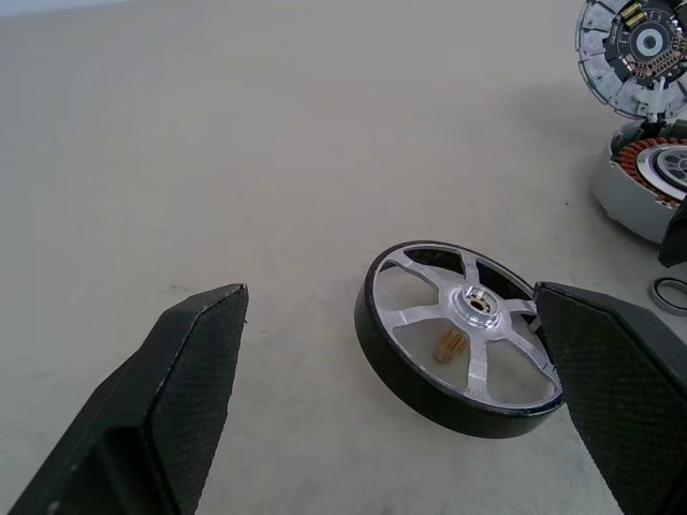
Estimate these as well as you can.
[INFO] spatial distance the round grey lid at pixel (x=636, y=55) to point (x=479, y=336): 16.0 cm
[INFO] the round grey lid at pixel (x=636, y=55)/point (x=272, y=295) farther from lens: the round grey lid at pixel (x=636, y=55)
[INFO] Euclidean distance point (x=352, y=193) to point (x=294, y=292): 6.0 cm
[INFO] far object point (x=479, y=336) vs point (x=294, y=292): point (x=294, y=292)
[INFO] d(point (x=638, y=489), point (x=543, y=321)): 3.9 cm
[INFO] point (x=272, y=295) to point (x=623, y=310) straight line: 10.8 cm
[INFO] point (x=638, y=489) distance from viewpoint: 6.4 cm
